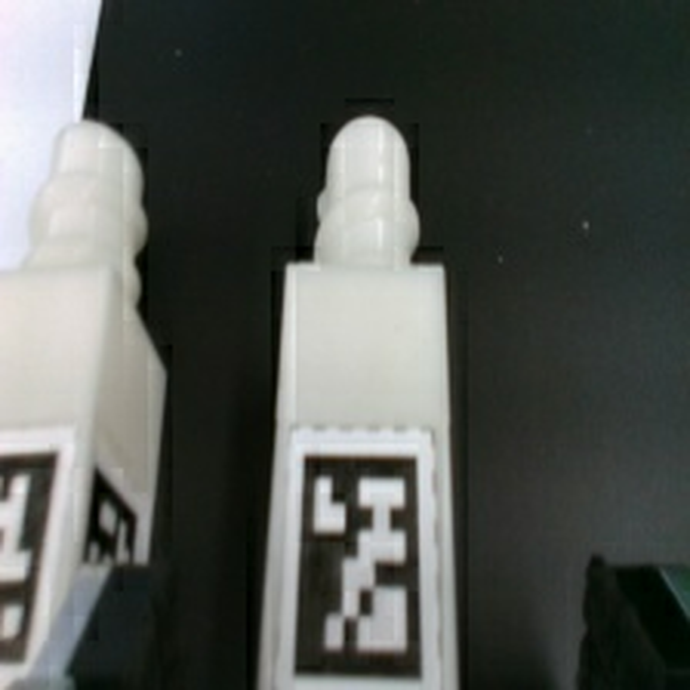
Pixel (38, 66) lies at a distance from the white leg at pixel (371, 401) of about 13.1 centimetres.
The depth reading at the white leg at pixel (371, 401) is 8.4 centimetres.
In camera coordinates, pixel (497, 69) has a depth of 14.5 centimetres.
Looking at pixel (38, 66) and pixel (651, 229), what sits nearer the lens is pixel (651, 229).
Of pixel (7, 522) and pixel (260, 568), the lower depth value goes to pixel (7, 522).
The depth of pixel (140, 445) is 10.4 centimetres.
